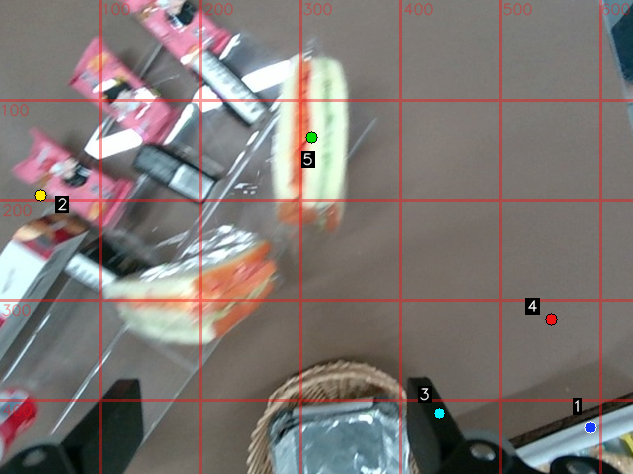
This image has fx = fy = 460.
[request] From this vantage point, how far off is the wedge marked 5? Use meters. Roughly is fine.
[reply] It's about 0.33 metres away.
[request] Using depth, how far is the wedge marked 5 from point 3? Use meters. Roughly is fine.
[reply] roughly 0.25 metres
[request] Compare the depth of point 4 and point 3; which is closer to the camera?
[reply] It's point 3.
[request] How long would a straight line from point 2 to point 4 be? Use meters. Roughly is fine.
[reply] It's about 0.67 metres.
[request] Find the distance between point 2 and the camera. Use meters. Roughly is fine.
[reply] 0.54 metres.
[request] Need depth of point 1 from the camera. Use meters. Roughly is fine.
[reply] Roughly 0.60 metres from the viewpoint.
